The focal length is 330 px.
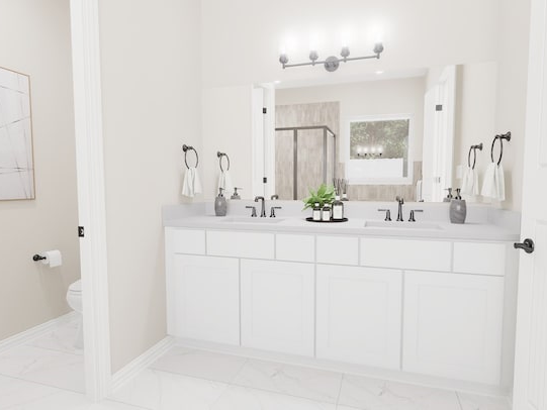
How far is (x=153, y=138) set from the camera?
6.80 ft

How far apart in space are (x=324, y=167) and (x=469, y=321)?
52.2 inches

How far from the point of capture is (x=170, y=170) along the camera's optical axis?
7.39ft

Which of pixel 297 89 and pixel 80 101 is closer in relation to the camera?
pixel 80 101

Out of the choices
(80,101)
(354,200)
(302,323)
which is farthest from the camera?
(354,200)

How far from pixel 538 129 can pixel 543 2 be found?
1.49 ft

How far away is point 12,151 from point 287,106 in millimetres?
1891

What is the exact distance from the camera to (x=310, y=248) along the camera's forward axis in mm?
1870

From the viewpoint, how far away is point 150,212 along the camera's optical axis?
206 cm

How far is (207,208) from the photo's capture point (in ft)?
8.82

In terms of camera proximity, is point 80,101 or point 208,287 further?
point 208,287

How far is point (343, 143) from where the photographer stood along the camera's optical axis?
7.73 ft

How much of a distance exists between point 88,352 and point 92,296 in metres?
0.29

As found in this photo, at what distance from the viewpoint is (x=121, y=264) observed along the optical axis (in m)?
1.84

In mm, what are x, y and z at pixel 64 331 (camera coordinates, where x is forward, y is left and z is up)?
(2480, 1538, -934)

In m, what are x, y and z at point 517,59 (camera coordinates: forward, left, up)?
(1.68, -1.28, 0.77)

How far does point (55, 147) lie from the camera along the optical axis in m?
2.52

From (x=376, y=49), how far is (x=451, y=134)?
751 millimetres

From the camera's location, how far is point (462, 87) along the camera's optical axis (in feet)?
6.78

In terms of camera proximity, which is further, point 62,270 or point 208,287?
point 62,270

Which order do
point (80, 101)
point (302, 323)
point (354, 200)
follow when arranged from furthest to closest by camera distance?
1. point (354, 200)
2. point (302, 323)
3. point (80, 101)

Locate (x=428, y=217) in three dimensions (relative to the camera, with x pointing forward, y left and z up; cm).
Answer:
(217, -104, -8)

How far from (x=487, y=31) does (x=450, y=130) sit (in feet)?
2.03
